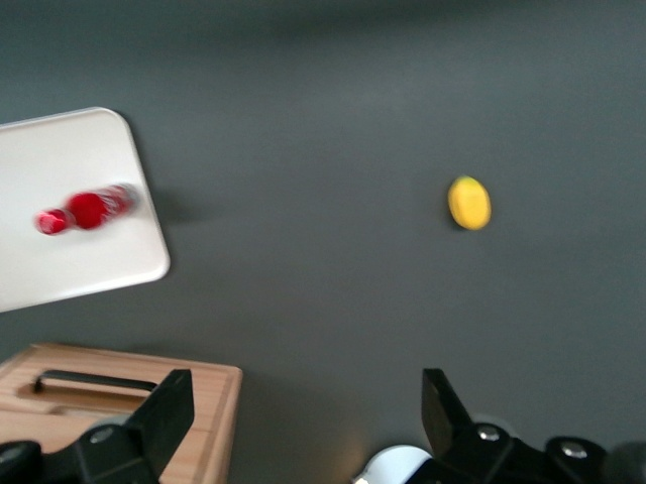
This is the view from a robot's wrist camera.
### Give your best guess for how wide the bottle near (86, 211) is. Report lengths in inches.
Looks like 2 inches.

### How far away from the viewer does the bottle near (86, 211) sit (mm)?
Close to 462 millimetres.

